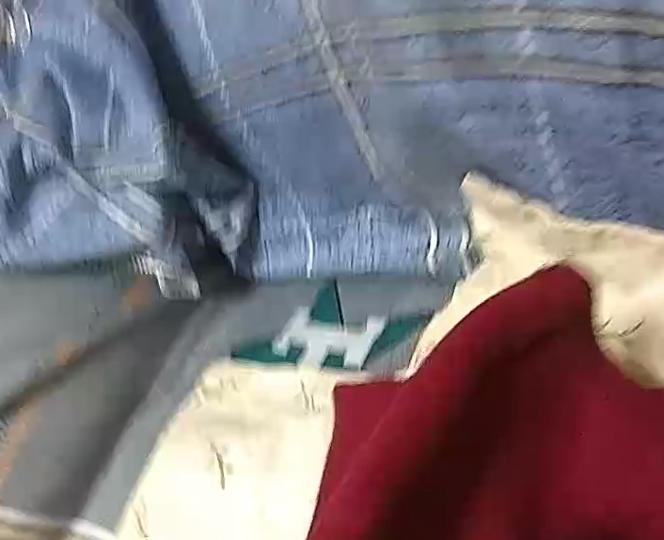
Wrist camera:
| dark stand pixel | not in frame |
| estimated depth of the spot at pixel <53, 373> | 27.8 cm |
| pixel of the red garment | <616, 503> |
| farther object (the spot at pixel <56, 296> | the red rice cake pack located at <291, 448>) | not found |
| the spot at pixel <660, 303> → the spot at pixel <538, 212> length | 4.9 cm |
